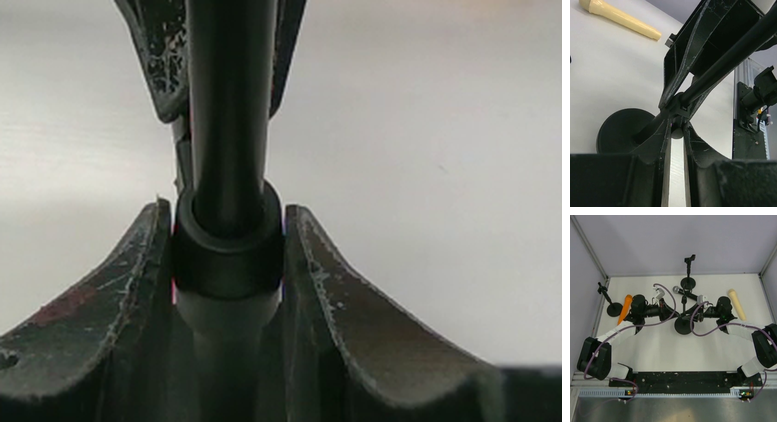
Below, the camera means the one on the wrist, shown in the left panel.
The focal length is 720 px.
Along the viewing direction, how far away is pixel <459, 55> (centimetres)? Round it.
Roughly 48 centimeters.
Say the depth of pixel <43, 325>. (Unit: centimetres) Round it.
That's 9 centimeters.
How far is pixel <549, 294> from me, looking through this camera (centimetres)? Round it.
Maybe 38 centimeters.
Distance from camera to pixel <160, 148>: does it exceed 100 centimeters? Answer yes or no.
no
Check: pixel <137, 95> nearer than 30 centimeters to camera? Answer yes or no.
no
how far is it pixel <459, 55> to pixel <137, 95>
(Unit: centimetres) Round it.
Best guess: 22 centimeters.
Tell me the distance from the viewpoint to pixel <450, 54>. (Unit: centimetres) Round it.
48 centimeters or so.
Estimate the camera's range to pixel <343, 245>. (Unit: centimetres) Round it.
Pixel <343, 245> sits about 38 centimeters away.
